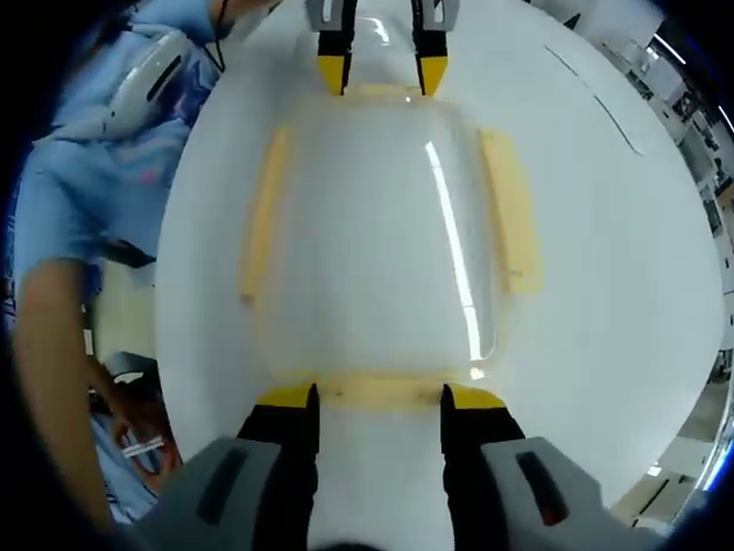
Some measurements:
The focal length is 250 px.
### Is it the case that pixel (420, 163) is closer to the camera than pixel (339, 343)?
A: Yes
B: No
B: No

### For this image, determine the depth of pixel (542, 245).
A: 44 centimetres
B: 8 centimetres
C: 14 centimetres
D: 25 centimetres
C: 14 centimetres

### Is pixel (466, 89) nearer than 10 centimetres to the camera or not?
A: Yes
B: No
B: No

